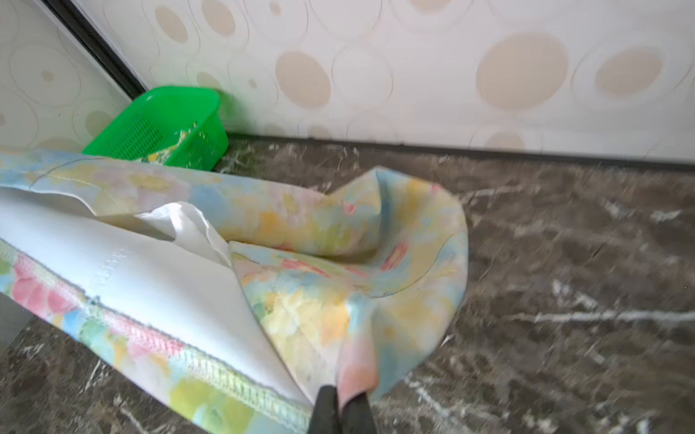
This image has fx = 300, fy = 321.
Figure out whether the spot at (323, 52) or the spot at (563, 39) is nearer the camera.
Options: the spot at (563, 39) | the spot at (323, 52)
the spot at (563, 39)

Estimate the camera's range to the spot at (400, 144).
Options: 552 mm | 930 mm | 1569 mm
552 mm

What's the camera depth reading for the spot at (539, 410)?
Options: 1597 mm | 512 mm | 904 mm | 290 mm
290 mm

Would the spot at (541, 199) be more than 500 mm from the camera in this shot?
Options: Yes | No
No

